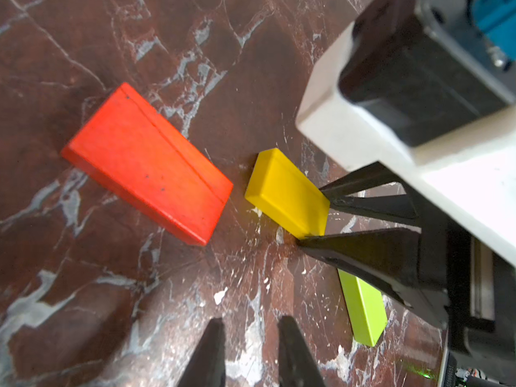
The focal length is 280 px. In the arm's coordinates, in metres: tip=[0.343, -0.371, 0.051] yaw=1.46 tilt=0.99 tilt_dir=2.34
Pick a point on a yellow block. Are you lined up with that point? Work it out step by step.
Yellow block: at (286, 195)
Going straight down, the gripper lands at: (193, 313)
Offset right in the picture ≈ 0.048 m
Offset up in the picture ≈ 0.052 m
Picture right, in the arm's axes = (cos(yaw), sin(yaw)) = (cos(1.46), sin(1.46)) = (0.111, 0.994)
Picture up, in the arm's axes = (-sin(yaw), cos(yaw)) = (-0.994, 0.111)
Move = offset right × picture right + offset up × picture up = 0.048 × (0.111, 0.994) + 0.052 × (-0.994, 0.111) = (-0.046, 0.053) m
New position = tip + move = (0.343, -0.371) + (-0.046, 0.053) = (0.297, -0.318) m
Distance to move = √((-0.046)² + 0.053²) = 0.070 m
Lined up (within 0.02 m)? 0.070 ≥ 0.02, so no
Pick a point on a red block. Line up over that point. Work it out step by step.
Red block: at (145, 161)
Going straight down, the gripper lands at: (193, 313)
Offset right in the picture ≈ -0.033 m
Offset up in the picture ≈ 0.055 m
Picture right, in the arm's axes = (cos(yaw), sin(yaw)) = (cos(1.46), sin(1.46)) = (0.111, 0.994)
Picture up, in the arm's axes = (-sin(yaw), cos(yaw)) = (-0.994, 0.111)
Move = offset right × picture right + offset up × picture up = -0.033 × (0.111, 0.994) + 0.055 × (-0.994, 0.111) = (-0.058, -0.027) m
New position = tip + move = (0.343, -0.371) + (-0.058, -0.027) = (0.285, -0.398) m
Distance to move = √((-0.058)² + (-0.027)²) = 0.064 m
Lined up before moving (within 0.02 m)? 0.064 ≥ 0.02, so no
